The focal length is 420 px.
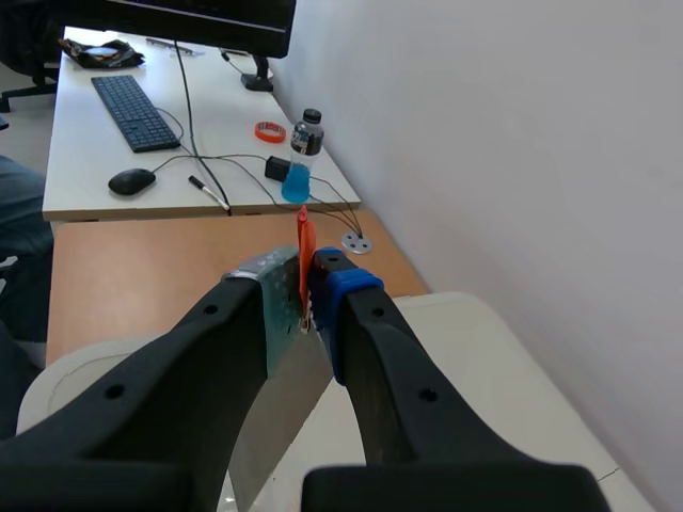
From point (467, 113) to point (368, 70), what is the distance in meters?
0.379

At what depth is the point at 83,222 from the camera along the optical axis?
79.7cm

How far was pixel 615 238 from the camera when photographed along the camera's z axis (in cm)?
55.6

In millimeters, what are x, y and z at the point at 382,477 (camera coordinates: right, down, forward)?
(4, 23, 42)

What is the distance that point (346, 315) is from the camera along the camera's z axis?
0.100m

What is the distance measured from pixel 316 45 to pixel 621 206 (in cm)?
103.7

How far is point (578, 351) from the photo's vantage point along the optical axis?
2.024 feet

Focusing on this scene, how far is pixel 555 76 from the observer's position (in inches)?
23.90

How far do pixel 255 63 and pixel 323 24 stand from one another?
1.586 ft

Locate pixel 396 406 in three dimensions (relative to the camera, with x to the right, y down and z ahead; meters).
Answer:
(0.007, 0.023, 0.063)

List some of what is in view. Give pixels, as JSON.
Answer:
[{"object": "orange handle", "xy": [304, 251]}]

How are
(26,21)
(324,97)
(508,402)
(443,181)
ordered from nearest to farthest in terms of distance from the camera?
(508,402)
(443,181)
(324,97)
(26,21)

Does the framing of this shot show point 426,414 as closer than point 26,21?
Yes

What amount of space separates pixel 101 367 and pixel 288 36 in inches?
43.27

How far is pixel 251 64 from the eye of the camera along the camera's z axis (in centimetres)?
160.4

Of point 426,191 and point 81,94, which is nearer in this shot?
point 426,191

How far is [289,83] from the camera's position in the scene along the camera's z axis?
4.909 ft

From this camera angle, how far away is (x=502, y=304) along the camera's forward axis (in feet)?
2.429
